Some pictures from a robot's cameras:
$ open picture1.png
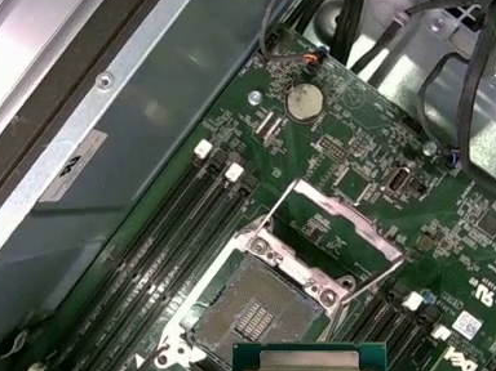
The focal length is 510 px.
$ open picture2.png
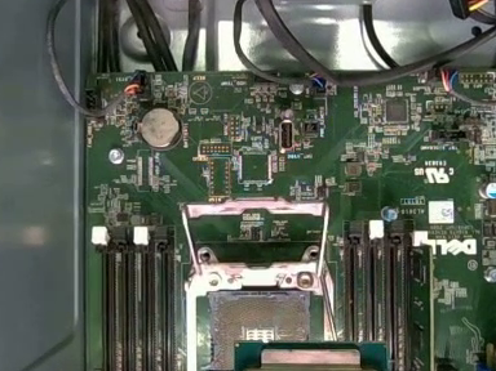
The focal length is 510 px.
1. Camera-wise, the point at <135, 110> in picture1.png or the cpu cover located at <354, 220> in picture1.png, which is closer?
point at <135, 110> in picture1.png
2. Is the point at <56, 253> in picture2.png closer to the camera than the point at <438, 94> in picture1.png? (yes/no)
yes
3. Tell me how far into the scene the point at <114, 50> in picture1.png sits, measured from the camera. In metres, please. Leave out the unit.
0.138
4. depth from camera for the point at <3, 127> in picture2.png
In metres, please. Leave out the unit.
0.194
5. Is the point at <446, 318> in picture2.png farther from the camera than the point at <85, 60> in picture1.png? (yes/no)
yes
